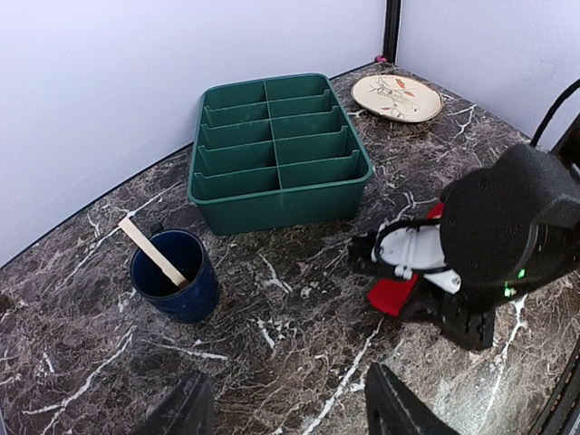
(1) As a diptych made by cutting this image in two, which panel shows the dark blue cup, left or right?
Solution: Left
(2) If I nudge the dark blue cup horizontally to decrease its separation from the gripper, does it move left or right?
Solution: Right
